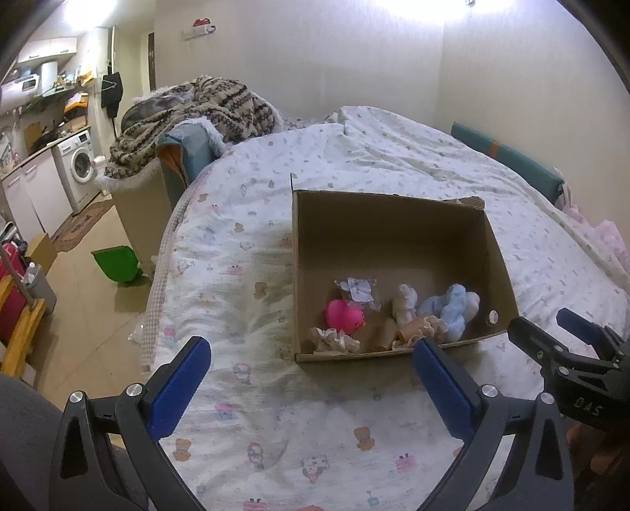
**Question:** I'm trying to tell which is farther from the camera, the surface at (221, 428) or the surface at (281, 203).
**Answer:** surface at (281, 203)

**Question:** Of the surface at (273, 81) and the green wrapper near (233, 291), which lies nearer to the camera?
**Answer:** Green wrapper not visible

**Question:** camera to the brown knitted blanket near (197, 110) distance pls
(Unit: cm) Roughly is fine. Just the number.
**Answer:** 52

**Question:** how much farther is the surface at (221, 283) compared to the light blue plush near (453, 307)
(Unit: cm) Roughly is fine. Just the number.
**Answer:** 8

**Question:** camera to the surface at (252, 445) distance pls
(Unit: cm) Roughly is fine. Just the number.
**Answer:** 19

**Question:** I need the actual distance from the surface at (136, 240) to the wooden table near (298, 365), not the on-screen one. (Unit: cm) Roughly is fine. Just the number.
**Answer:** Wooden table not visible

